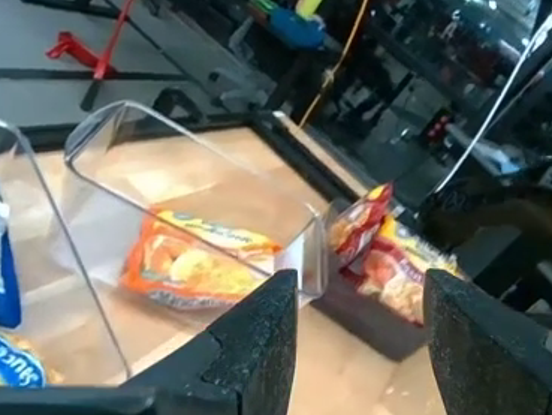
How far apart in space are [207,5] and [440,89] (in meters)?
1.734

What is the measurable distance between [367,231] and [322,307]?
108mm

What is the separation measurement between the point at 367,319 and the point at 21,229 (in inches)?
14.59

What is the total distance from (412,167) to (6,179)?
3378 millimetres

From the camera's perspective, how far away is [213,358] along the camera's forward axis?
0.066 meters

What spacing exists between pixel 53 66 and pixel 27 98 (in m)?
0.343

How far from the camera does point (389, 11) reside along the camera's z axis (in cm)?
328.7

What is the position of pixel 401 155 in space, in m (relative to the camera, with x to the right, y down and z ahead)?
(0.937, -0.388, 3.530)

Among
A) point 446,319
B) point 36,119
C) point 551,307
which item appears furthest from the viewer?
point 36,119

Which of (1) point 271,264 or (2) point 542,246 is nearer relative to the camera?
(1) point 271,264

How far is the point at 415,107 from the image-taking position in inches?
134.48

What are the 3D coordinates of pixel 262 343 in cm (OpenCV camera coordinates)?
(-0.2, 2.0, 7.0)

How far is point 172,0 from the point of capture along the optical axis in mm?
3455

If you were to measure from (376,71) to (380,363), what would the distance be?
3134 millimetres

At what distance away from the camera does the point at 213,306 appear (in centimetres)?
43.7

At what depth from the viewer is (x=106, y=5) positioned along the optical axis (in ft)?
10.164

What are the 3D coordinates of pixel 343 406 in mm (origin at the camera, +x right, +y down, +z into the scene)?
(68, 200, 483)

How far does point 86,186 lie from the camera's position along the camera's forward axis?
394 millimetres

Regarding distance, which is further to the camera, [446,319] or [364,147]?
[364,147]

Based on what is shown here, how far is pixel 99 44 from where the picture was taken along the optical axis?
2.692 m

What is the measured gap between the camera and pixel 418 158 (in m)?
3.515

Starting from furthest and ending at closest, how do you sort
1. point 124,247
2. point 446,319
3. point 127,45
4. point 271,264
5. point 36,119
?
1. point 127,45
2. point 36,119
3. point 271,264
4. point 124,247
5. point 446,319
